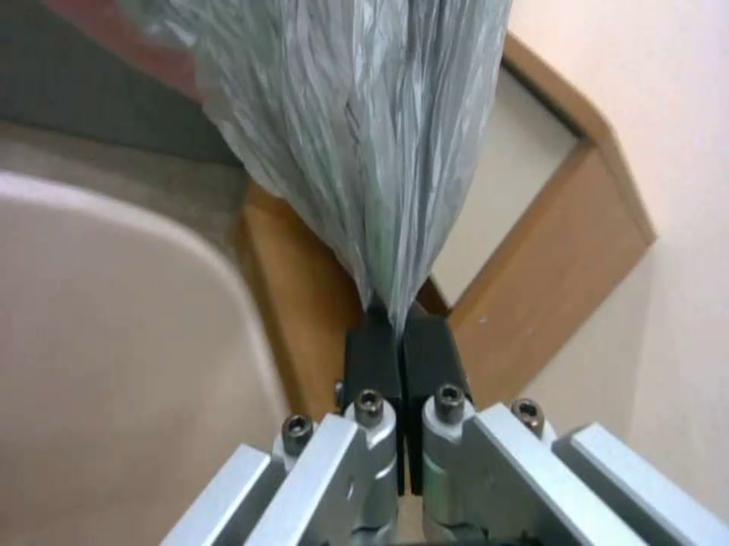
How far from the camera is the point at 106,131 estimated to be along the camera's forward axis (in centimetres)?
56.3

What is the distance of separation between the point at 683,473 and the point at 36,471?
2.121 feet

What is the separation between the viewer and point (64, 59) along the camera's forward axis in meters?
0.477

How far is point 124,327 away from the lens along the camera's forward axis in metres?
0.191

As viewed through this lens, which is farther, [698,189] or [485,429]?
[698,189]

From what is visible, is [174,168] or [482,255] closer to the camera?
[482,255]

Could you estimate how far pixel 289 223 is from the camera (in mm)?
668

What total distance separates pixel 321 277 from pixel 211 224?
0.667 feet

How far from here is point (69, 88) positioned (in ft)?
1.637

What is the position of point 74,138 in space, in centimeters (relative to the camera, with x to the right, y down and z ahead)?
(-43.0, -15.1, 54.2)

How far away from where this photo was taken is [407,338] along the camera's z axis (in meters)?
0.117

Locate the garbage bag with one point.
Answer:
[358,144]

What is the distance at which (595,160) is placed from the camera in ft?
0.932

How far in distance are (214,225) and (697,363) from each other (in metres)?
0.719

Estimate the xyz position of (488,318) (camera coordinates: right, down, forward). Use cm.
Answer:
(11.9, 3.2, 36.0)

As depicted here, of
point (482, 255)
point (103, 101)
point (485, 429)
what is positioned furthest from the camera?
point (103, 101)

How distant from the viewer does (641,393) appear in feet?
1.633

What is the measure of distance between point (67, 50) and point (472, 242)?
0.537 m
